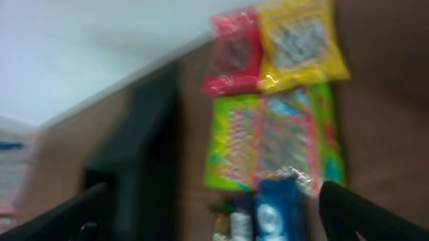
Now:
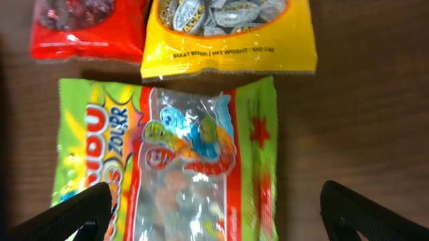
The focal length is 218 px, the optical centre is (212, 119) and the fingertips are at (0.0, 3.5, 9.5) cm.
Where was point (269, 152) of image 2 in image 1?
[327, 109]
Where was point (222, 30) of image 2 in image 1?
[296, 62]
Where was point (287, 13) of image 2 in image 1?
[325, 52]
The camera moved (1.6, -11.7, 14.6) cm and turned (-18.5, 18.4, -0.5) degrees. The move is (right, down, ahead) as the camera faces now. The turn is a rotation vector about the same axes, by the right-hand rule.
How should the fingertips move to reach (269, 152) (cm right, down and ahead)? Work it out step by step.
In image 1: (327, 109)
Lens distortion: small
With the camera's turn undone = (327, 109) rotated by (18.5, -18.4, 0.5) degrees = (252, 40)
Disparity in y = 40 - 152 = -112 px
Pixels from centre = 40 - 119 = -79 px
Depth = (focal length * move down - pixels from centre * move ahead) / disparity = (218 * (-11.7) - (-79) * 14.6) / (-112) = (-2550.6 - (-1153.4)) / (-112) = -1397.2 / (-112) = 12.5 cm
Right of the camera = (x - centre x) * depth / focal length = (269 - 212) * 12.5 / 218 = 3.3 cm
Down from the camera = (y - centre y) * depth / focal length = (152 - 119) * 12.5 / 218 = 1.9 cm
Offset = (right, down, depth) - fingertips = (3.3, 1.9, 12.5) - (0.0, 3.5, 9.5) = (3.3, -1.6, 3.0) cm
Between the fingers? no
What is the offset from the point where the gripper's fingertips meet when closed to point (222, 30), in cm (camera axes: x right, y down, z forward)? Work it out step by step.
In image 1: (296, 62)
Lens distortion: small
With the camera's turn undone = (296, 62) rotated by (18.5, -18.4, 0.5) degrees = (229, -15)
Disparity in y = -15 - 30 = -45 px
Pixels from centre = -15 - 119 = -134 px
Depth = (focal length * move down - pixels from centre * move ahead) / disparity = (218 * (-11.7) - (-134) * 14.6) / (-45) = (-2550.6 - (-1956.4)) / (-45) = -594.2 / (-45) = 13.2 cm
Right of the camera = (x - centre x) * depth / focal length = (222 - 212) * 13.2 / 218 = 0.6 cm
Down from the camera = (y - centre y) * depth / focal length = (30 - 119) * 13.2 / 218 = -5.4 cm
Offset = (right, down, depth) - fingertips = (0.6, -5.4, 13.2) - (0.0, 3.5, 9.5) = (0.6, -8.9, 3.7) cm
Between the fingers? no
